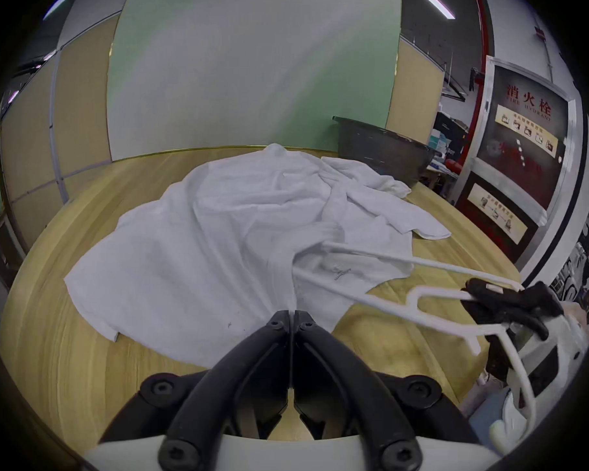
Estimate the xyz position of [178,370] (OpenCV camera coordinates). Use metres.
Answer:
(-0.083, 0.097, 0.091)

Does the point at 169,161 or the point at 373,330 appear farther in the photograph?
the point at 169,161

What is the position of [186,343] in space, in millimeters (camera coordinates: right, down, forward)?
(-83, 83, 110)

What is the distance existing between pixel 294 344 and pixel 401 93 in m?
1.020

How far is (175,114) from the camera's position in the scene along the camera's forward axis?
44.2cm

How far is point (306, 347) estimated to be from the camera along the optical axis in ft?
0.244

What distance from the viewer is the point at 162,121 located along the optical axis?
0.437 meters

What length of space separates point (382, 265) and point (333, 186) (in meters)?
0.190

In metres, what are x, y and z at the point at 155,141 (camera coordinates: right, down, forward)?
(-0.486, -0.328, 0.469)

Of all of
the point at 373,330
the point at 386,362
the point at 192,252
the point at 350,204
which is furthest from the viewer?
the point at 350,204

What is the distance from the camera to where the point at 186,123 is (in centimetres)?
47.6

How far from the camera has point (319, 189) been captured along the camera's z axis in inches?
13.43

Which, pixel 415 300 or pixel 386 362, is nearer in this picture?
pixel 386 362

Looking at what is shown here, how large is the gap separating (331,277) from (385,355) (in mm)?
97

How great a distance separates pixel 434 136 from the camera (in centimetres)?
126.5

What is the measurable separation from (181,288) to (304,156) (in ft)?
1.487

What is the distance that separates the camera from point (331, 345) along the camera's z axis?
0.070 m

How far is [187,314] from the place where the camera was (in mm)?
129

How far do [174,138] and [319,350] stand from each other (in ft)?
2.333

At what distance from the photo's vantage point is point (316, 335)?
78 mm

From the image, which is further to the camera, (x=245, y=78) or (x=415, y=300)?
(x=245, y=78)

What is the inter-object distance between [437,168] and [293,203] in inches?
60.55

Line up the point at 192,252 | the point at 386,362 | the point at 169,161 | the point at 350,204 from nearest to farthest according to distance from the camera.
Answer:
the point at 386,362 < the point at 192,252 < the point at 350,204 < the point at 169,161
